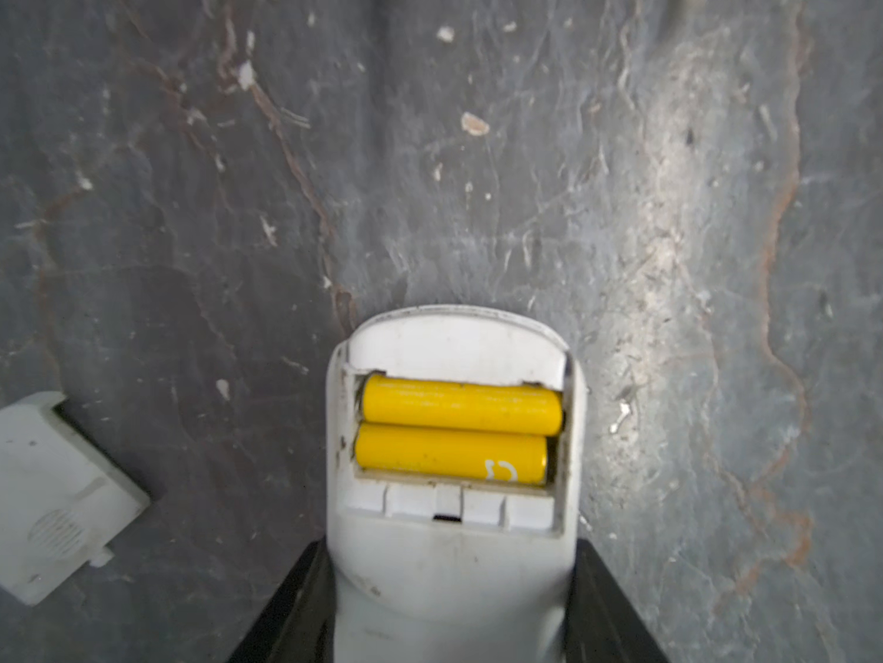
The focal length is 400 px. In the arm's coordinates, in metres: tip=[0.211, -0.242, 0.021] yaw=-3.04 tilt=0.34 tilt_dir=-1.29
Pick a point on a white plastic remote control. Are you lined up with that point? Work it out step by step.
White plastic remote control: at (451, 563)
Spot straight below the gripper: (445, 571)
Offset right in the image ≈ 0.002 m
Offset up in the image ≈ 0.010 m
Image right, in the arm's axes = (cos(yaw), sin(yaw)) = (cos(-3.04), sin(-3.04)) = (-0.995, -0.101)
Image up, in the arm's axes = (-sin(yaw), cos(yaw)) = (0.101, -0.995)
Move = offset right × image right + offset up × image up = 0.002 × (-0.995, -0.101) + 0.010 × (0.101, -0.995) = (-0.001, -0.010) m
Goal = tip + move = (0.211, -0.242) + (-0.001, -0.010) = (0.210, -0.252) m
Length of the move = √((-0.001)² + (-0.010)²) = 0.010 m
Lined up (within 0.02 m)? 0.010 < 0.02, so yes
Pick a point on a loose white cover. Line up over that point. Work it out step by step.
Loose white cover: at (30, 495)
Spot straight below the gripper: (445, 571)
Offset right in the image ≈ -0.110 m
Offset up in the image ≈ 0.012 m
Image right, in the arm's axes = (cos(yaw), sin(yaw)) = (cos(-3.04), sin(-3.04)) = (-0.995, -0.101)
Image up, in the arm's axes = (-sin(yaw), cos(yaw)) = (0.101, -0.995)
Move = offset right × image right + offset up × image up = -0.110 × (-0.995, -0.101) + 0.012 × (0.101, -0.995) = (0.111, -0.001) m
Goal = tip + move = (0.211, -0.242) + (0.111, -0.001) = (0.322, -0.243) m
Length of the move = √(0.111² + (-0.001)²) = 0.111 m
Lined up already (within 0.02 m)? 0.111 ≥ 0.02, so no
